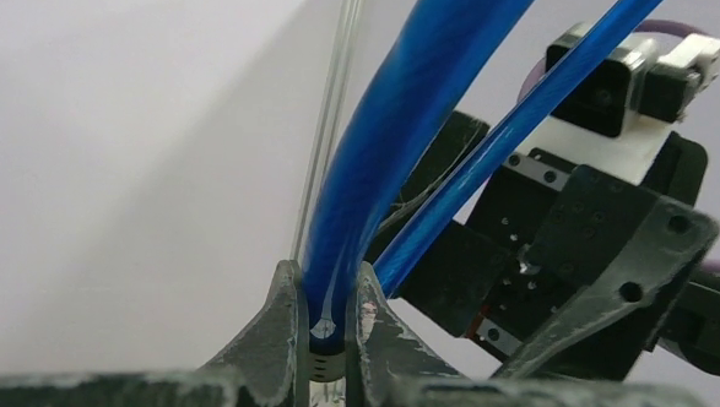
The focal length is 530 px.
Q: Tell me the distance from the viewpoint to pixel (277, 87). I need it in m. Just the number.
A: 0.892
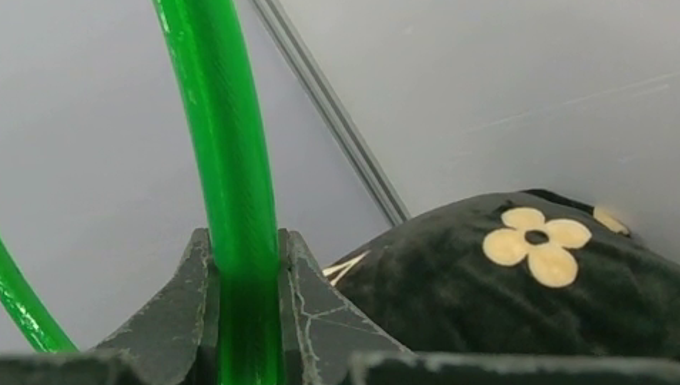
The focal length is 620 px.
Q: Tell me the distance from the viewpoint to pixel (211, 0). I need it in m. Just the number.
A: 0.095
